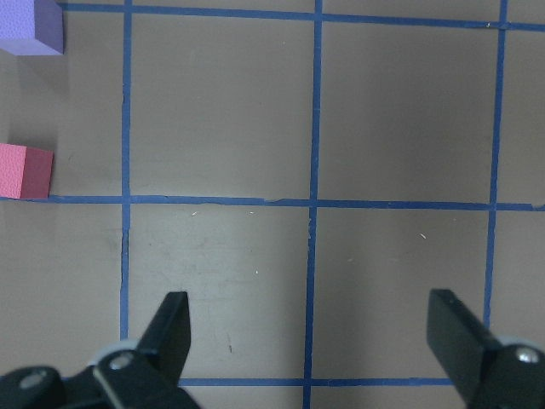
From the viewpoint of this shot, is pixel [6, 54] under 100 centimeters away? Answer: Yes.
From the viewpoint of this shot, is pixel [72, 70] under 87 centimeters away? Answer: Yes.
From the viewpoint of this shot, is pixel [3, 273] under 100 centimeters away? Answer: Yes.
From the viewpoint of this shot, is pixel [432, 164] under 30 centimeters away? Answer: No.
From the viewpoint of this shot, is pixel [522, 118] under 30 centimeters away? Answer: No.
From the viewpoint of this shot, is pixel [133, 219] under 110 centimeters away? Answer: Yes.
